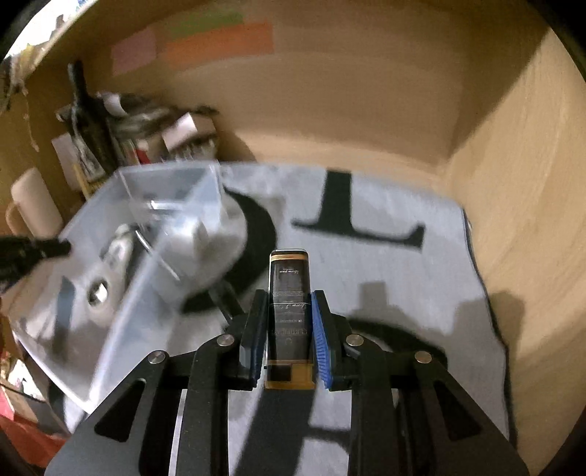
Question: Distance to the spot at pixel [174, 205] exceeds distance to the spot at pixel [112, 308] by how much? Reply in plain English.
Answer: Approximately 0.128 m.

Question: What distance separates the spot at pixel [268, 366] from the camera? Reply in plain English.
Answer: It's about 0.097 m away.

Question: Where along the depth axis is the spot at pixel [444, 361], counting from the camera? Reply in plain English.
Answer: It's about 0.142 m away.

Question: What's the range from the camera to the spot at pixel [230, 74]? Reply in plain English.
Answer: Somewhere near 0.296 m.

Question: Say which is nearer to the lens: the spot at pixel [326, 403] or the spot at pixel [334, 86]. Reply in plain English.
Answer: It looks like the spot at pixel [326, 403] is nearer.

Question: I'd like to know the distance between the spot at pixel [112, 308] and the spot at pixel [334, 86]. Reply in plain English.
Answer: Straight line: 0.401 m.

